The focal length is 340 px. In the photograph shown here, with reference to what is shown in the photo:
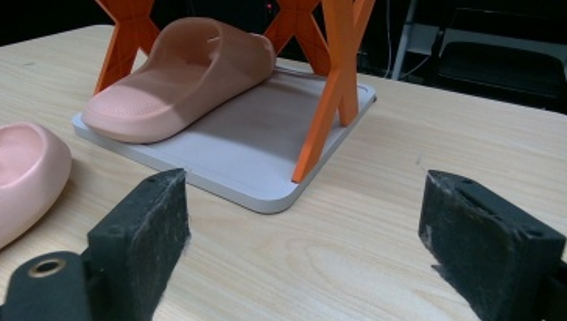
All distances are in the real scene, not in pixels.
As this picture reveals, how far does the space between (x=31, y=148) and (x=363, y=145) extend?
0.277 m

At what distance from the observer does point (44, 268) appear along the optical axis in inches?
2.35

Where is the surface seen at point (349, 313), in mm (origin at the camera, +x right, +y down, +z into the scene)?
(36, 85, 186)

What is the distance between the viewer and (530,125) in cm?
38.7

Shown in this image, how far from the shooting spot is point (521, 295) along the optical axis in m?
0.066

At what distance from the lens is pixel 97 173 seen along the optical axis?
0.275 m

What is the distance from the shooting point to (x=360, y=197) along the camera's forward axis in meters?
0.269

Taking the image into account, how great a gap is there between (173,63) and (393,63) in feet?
6.335

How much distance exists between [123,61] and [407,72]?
6.404 ft

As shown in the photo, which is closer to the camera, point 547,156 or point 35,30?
point 547,156

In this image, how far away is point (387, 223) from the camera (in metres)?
0.246

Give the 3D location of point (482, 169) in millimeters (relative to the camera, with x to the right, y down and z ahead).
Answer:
(179, 8, 310)

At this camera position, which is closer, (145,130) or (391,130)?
(145,130)

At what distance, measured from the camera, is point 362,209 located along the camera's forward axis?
0.257 m

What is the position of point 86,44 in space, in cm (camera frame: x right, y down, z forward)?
(-33.1, -19.5, 55.9)

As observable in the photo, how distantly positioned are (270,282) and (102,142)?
21.0 cm

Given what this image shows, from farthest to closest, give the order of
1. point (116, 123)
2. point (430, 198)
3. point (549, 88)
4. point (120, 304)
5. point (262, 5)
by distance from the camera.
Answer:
point (262, 5), point (549, 88), point (116, 123), point (430, 198), point (120, 304)

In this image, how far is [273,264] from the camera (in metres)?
0.211

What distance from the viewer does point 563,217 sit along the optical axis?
262mm

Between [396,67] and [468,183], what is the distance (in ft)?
6.809

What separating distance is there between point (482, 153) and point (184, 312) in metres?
0.302

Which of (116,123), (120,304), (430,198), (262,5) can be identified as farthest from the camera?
(262,5)

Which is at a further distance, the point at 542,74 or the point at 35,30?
the point at 35,30
